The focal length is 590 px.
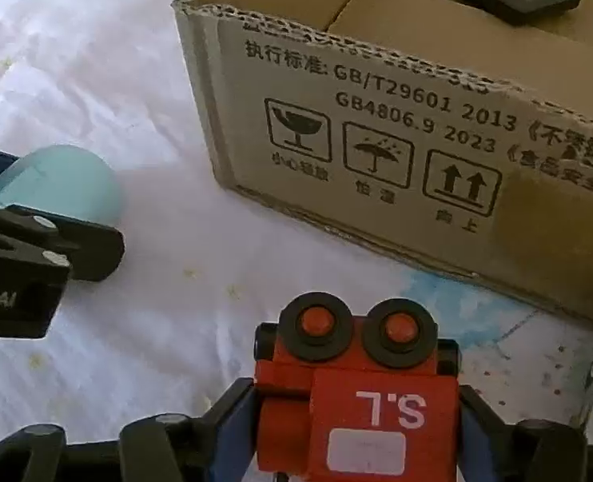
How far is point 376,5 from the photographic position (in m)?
0.242

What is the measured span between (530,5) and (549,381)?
162 mm

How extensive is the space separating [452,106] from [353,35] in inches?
4.48

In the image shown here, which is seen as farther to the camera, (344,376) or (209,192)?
(209,192)

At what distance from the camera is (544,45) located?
222 mm

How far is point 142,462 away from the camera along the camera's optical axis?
0.081 m

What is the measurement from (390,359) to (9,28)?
270 millimetres

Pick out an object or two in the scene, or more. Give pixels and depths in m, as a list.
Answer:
- red wooden toy train (360,412): 0.121 m

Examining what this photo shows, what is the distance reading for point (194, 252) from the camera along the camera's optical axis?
195 mm

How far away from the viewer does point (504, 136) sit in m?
0.131

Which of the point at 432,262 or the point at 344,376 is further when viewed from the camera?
the point at 432,262

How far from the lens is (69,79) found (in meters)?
0.248

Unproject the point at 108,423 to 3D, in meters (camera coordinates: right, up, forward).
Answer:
(-0.056, -0.053, 0.164)

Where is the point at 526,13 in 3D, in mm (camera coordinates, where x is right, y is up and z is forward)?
(96, 98, 227)

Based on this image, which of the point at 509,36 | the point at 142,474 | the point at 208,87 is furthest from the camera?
the point at 509,36

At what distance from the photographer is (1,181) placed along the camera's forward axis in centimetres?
18.8

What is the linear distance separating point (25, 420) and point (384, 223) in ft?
0.419

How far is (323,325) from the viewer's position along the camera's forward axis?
134 millimetres
